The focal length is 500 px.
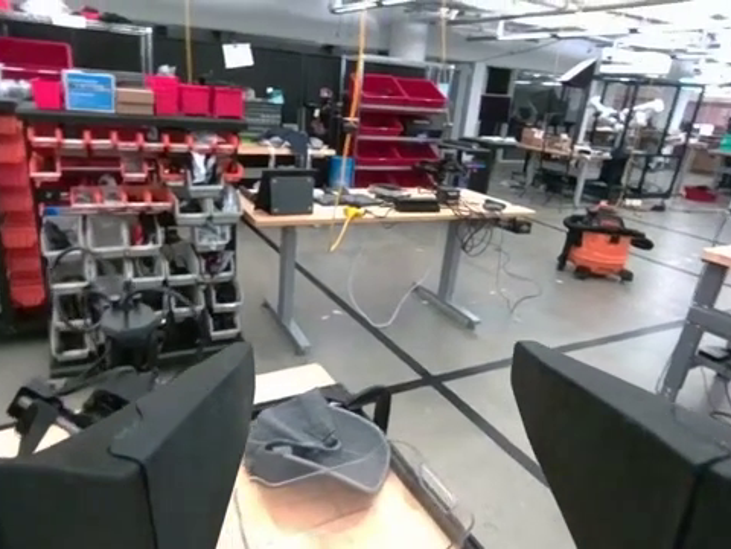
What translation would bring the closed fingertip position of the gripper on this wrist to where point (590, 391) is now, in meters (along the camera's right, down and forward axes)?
(0.033, 0.000, -0.028)

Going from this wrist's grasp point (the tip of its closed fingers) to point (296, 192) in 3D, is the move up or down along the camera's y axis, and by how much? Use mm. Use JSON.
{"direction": "up", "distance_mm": 429}

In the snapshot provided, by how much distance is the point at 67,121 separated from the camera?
1.89 meters

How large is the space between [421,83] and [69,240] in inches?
175.99

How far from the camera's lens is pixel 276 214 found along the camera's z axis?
242.3 cm

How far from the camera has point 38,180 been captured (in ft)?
6.45

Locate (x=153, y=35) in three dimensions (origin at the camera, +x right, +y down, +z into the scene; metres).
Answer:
(-1.905, -2.135, 4.252)

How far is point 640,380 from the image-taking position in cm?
282.4

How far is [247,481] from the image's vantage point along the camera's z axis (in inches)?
28.48

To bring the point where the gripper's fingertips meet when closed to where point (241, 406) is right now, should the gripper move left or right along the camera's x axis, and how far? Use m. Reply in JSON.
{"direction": "left", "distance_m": 0.027}

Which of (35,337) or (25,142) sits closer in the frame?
(25,142)

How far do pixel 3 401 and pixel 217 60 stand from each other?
12.467ft

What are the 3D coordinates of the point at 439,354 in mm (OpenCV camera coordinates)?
(420, 462, 2872)

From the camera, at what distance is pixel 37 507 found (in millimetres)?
39

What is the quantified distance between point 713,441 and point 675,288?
4.95 m

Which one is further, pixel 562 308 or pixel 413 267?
pixel 413 267

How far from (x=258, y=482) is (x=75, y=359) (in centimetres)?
186.9

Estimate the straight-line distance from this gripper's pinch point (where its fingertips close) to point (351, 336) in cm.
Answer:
288.2

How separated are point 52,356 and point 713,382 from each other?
3.41m

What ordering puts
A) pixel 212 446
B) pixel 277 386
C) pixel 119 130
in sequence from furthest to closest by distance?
pixel 119 130
pixel 277 386
pixel 212 446

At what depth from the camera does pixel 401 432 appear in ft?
7.18

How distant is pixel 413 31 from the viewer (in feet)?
18.52

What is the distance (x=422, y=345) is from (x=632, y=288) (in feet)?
7.44

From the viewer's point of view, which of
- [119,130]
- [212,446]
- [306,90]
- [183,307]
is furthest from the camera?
[306,90]

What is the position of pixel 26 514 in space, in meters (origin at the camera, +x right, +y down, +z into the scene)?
(-0.028, 0.020, 0.038)

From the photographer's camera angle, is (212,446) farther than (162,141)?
No

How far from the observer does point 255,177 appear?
2.55m
